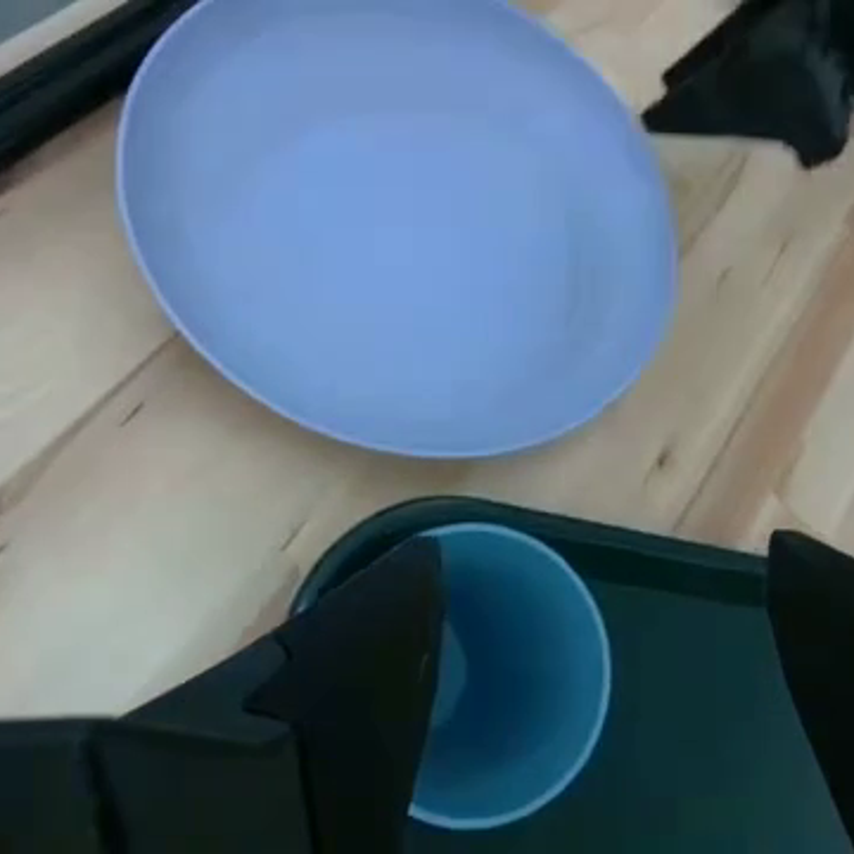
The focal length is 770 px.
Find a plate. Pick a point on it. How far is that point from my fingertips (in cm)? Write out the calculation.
Where the fingertips would meet: pixel (605, 570), depth ≈ 11.0 cm
Plate: pixel (397, 217), depth ≈ 37.5 cm
Forward = object depth - fingertip depth = 37.5 - 11.0 = 26.5 cm
Right of the fingertips ≈ -7.7 cm
Down from the fingertips ≈ -12.6 cm
Total distance = √(forward² + right² + down²) = √(26.5² + (-7.7)² + (-12.6)²) = 30.3 cm
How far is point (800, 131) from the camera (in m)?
0.322
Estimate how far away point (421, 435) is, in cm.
33.0
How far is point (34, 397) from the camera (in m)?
0.297
